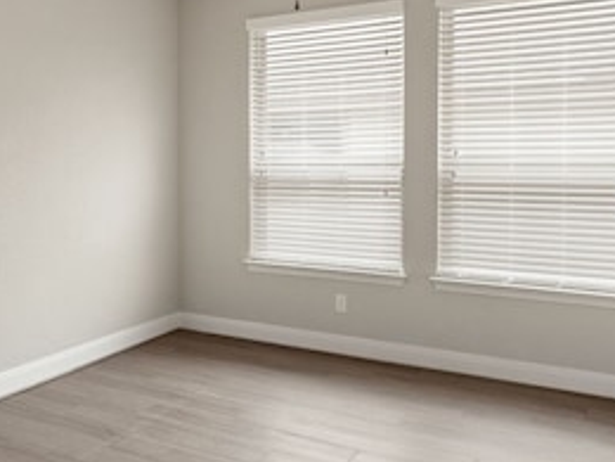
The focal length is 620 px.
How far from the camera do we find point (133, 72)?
14.3 ft

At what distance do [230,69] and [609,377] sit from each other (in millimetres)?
3173

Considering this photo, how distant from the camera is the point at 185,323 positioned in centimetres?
500

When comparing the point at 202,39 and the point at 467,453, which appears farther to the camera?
the point at 202,39

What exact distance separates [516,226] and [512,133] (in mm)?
552

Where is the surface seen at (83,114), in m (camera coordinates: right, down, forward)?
(-1.48, -0.78, 4.00)

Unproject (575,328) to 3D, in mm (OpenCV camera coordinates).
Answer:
(1518, 525, 3667)

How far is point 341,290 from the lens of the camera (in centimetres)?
436

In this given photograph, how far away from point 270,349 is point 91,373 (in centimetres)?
121

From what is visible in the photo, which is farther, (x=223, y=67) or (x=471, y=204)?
(x=223, y=67)

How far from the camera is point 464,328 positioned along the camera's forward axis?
13.0 feet

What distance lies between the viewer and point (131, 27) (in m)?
4.29

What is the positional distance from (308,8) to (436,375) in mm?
2575

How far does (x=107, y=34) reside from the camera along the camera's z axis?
13.5ft

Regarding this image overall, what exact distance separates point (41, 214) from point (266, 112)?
5.60 ft

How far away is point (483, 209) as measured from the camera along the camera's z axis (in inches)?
152

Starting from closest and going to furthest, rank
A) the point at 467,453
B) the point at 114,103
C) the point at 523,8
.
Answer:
the point at 467,453, the point at 523,8, the point at 114,103

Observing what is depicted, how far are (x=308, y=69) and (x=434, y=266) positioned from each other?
5.27ft

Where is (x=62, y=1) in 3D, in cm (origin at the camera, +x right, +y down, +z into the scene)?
(-156, -147, 376)

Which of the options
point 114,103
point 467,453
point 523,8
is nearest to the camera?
point 467,453

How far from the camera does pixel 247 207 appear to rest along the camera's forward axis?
4652mm

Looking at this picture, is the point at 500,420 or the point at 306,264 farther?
the point at 306,264

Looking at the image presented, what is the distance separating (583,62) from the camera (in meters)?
3.47
